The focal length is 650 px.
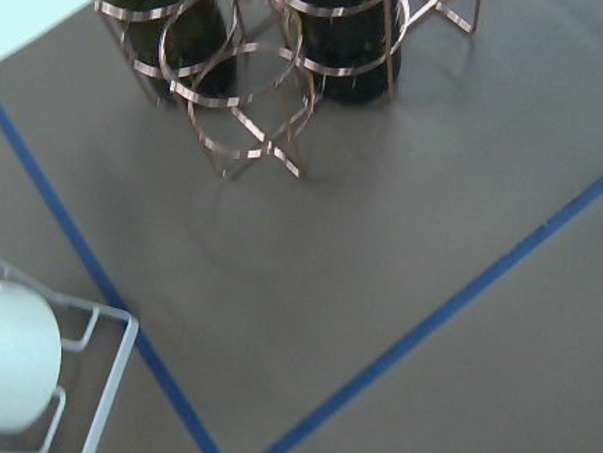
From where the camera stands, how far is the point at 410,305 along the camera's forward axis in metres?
0.43

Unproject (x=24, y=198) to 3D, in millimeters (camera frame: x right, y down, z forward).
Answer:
(-207, -21, 492)

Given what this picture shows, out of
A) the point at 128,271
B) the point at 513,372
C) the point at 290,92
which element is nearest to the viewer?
the point at 513,372

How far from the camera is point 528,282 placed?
16.65 inches

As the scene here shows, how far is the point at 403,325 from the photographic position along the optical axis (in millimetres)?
423

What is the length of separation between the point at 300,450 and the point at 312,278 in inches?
4.46

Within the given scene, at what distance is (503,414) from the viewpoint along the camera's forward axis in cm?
39.4

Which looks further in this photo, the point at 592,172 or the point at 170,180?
the point at 170,180

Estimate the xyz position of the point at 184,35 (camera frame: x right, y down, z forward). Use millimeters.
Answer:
(-81, -133, 459)

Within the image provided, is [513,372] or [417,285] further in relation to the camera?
[417,285]

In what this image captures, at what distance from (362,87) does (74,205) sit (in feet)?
0.76

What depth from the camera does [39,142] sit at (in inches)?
20.11

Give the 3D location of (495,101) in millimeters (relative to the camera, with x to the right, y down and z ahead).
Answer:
(142, -92, 474)

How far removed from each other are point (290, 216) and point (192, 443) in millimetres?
165

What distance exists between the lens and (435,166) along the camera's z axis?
46.1 cm

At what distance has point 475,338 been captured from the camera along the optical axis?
414 mm

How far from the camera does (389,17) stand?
440 mm

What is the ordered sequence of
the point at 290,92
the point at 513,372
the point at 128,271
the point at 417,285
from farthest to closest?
the point at 290,92 > the point at 128,271 > the point at 417,285 > the point at 513,372

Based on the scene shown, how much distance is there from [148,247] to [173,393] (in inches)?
4.16

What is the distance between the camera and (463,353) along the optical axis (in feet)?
1.35

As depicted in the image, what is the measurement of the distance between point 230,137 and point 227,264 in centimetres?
9.9

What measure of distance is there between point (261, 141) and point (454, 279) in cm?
17.3
